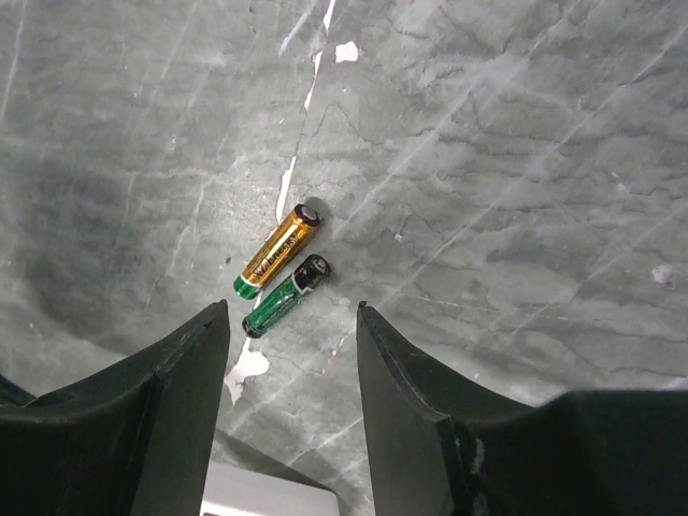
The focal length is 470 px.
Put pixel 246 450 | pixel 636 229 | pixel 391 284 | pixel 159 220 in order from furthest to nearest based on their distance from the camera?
pixel 246 450 → pixel 159 220 → pixel 391 284 → pixel 636 229

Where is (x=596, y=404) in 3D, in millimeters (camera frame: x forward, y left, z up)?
(35, -18, -11)

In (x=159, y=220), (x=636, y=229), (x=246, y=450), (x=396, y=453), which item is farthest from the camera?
(x=246, y=450)

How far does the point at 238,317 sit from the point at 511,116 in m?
0.124

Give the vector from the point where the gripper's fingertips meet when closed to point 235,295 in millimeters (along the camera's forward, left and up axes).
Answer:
(38, 27, 3)

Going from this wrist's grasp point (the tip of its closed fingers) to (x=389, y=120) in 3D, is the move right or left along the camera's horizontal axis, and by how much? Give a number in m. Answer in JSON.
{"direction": "right", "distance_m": 0.031}

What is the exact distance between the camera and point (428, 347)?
0.167 meters

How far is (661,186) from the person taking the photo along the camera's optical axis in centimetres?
13.0

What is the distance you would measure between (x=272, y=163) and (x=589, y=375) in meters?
0.125

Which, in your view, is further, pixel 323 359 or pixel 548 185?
pixel 323 359

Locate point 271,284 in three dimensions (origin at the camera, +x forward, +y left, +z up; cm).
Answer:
(17.8, 2.8, -1.0)

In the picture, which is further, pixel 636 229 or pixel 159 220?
pixel 159 220

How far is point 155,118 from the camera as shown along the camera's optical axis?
17.2 centimetres

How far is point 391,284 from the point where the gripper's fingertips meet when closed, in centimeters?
3.8

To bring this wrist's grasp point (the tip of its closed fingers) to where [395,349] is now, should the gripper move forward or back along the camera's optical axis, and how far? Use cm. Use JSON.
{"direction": "back", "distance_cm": 4.5}

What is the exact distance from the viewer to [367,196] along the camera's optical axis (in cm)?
15.6

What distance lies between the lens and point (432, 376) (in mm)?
89

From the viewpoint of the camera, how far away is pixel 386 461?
0.297ft

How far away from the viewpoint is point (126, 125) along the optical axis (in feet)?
0.581

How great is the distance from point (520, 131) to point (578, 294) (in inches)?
2.04

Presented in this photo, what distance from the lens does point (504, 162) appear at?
140mm

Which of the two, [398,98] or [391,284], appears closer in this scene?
[398,98]

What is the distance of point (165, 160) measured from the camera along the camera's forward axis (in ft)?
0.579

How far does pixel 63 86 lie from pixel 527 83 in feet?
0.568

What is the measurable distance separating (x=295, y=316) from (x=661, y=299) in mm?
118

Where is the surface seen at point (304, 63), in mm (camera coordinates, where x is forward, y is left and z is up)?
(148, 13, 62)

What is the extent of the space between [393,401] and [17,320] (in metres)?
0.246
